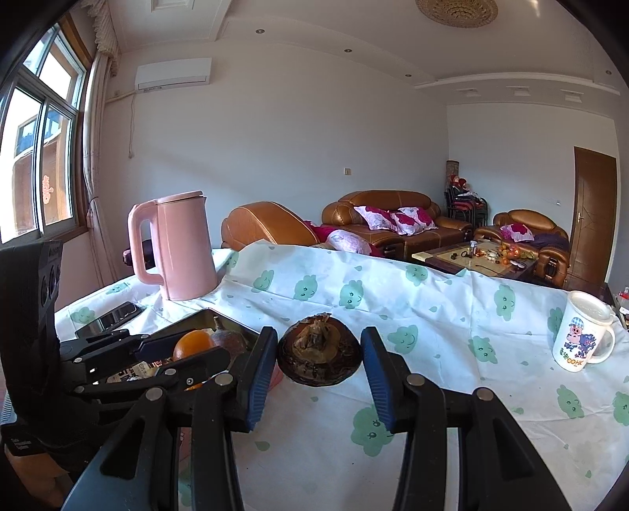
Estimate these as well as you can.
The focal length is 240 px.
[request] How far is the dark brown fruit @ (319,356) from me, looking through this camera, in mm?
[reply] 108 millimeters
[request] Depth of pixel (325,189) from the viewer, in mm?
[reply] 2819 millimeters
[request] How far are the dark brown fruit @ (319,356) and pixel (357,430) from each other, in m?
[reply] 0.144 meters
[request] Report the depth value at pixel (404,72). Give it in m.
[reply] 2.587 meters
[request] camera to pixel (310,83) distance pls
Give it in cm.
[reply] 228.1 centimeters
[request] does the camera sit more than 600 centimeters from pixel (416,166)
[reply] No
